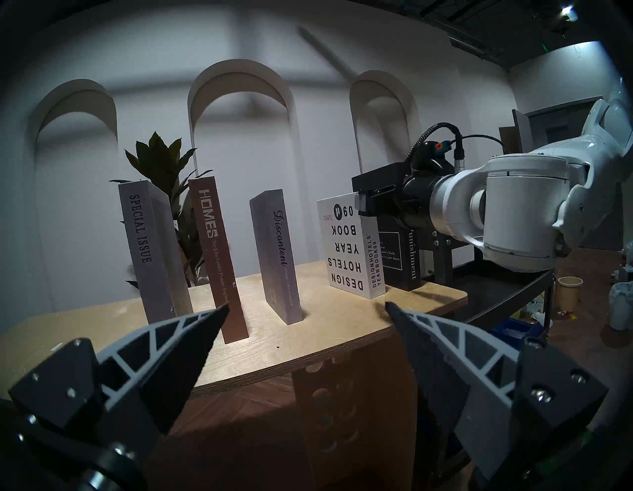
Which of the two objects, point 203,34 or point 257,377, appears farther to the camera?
point 203,34

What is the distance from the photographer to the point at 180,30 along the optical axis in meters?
1.459

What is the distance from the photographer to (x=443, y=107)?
233.4 centimetres

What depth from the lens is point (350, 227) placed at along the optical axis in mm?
500

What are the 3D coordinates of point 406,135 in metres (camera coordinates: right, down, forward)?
(1.019, -1.135, 2.407)

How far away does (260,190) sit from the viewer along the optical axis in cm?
192.5

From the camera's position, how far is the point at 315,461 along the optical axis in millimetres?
681

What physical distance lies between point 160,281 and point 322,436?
2.318ft

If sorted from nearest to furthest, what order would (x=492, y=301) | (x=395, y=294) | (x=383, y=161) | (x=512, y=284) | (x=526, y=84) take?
(x=395, y=294) < (x=492, y=301) < (x=512, y=284) < (x=383, y=161) < (x=526, y=84)

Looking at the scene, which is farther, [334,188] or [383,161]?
[383,161]

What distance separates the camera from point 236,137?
6.035 ft

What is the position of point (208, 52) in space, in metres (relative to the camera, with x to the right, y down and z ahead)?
(-0.745, -1.409, 1.551)

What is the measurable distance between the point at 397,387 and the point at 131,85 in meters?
2.207

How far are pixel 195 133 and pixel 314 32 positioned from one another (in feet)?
4.367

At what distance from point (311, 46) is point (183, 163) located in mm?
1464

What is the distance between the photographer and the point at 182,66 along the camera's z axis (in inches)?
58.91

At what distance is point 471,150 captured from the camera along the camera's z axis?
248.5 centimetres

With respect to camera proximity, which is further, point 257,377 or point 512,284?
point 512,284

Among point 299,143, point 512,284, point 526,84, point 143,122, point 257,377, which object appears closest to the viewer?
point 257,377

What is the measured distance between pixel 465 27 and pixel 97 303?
17.318 feet

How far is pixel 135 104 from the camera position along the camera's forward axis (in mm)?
1410

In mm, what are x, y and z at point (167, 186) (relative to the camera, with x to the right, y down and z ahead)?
(-828, -332, 1330)

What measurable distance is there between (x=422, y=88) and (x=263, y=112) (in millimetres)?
1659
